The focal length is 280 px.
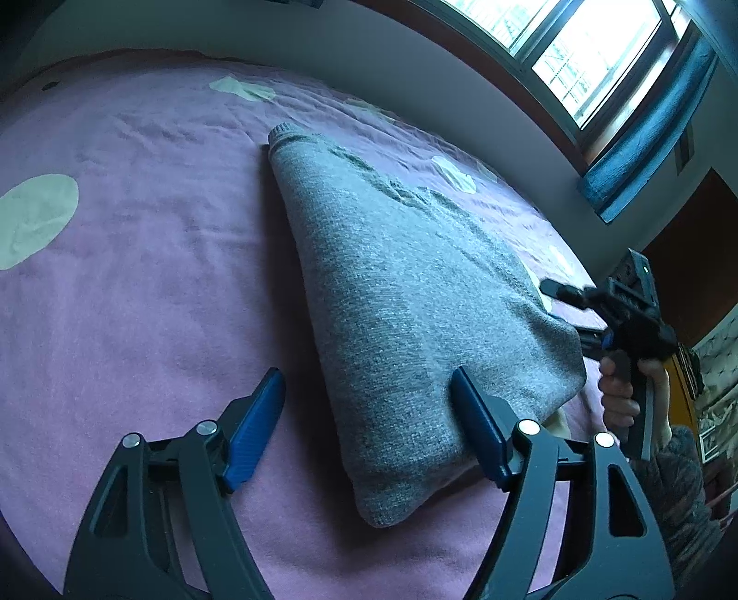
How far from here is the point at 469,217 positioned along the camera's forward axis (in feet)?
0.900

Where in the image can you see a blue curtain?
(646, 134)

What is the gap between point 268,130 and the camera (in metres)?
0.249

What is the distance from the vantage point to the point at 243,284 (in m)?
0.134

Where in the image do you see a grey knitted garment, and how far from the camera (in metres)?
(406, 296), 0.120 metres

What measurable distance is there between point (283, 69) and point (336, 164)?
17.76 inches

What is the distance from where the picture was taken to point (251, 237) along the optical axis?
0.155 metres

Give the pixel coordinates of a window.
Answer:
(577, 56)

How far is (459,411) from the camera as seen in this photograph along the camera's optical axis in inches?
3.81

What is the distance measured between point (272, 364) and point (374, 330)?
0.051 m

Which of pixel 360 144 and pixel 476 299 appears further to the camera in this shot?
pixel 360 144

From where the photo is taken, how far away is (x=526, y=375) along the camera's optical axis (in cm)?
14.6

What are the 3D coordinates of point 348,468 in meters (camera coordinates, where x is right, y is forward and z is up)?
(-0.007, 0.083, -0.057)

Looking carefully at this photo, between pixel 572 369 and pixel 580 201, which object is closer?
pixel 572 369

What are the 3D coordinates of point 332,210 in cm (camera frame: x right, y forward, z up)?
(-1.8, 13.7, 4.4)

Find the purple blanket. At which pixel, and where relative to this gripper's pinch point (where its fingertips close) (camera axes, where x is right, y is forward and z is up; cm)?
(139, 277), offset (-11.0, -2.7, 4.5)

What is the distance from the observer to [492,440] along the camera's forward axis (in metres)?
0.072

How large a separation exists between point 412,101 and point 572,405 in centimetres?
70.4

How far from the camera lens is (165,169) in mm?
148

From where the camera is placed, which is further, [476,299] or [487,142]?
[487,142]

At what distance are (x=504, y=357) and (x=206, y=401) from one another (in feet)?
0.488
